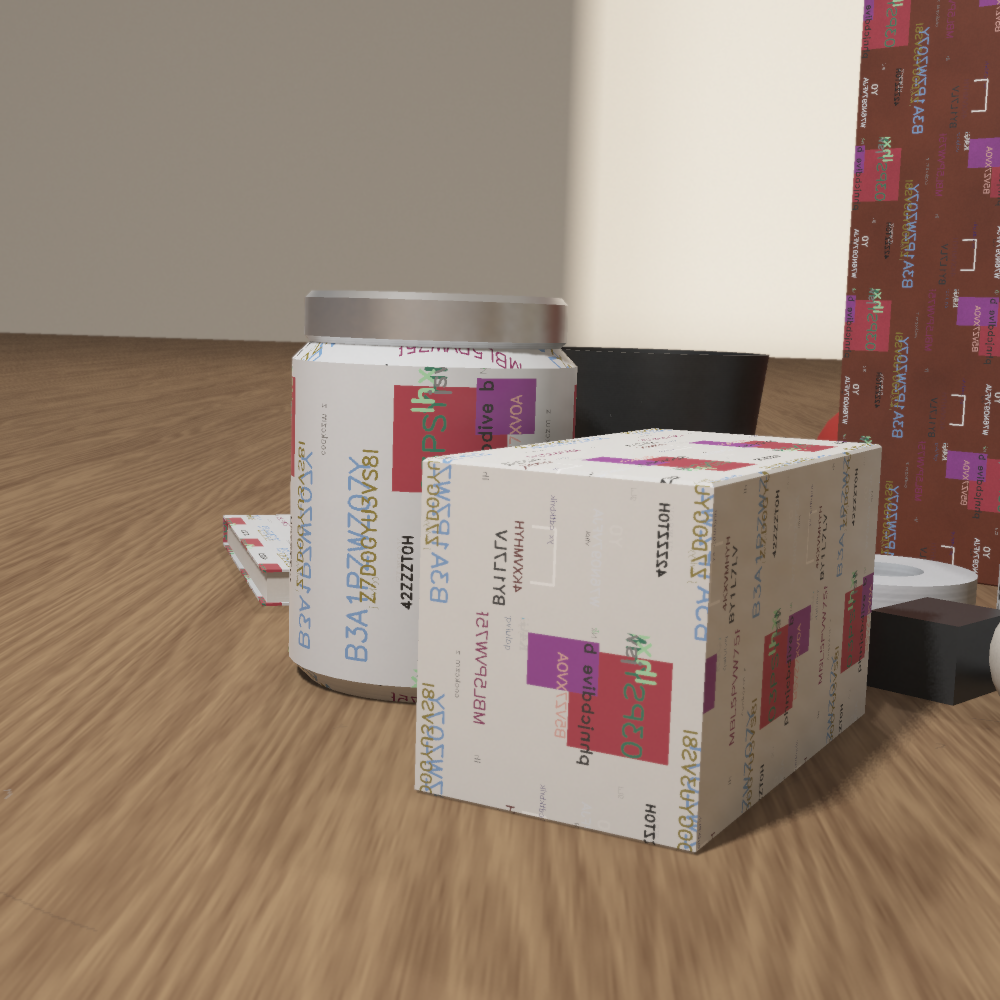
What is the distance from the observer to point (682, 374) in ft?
1.54

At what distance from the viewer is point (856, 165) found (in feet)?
2.13

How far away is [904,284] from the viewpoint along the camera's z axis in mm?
637

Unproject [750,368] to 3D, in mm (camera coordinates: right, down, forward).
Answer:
(85, -44, 482)

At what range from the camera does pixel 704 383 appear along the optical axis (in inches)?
18.56

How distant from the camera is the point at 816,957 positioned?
0.25m

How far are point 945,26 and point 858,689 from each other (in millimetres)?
349

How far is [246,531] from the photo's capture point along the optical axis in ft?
2.03

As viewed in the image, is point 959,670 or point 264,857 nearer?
point 264,857

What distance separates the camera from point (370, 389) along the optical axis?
39.1cm

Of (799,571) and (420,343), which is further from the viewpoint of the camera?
(420,343)

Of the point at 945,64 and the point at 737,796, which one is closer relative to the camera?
the point at 737,796

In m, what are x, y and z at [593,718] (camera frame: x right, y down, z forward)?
(0.020, 0.047, 0.304)

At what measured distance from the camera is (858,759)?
1.198 feet

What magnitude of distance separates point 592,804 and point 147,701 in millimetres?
150

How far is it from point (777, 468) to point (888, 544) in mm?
351

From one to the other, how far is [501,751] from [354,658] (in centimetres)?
9.6
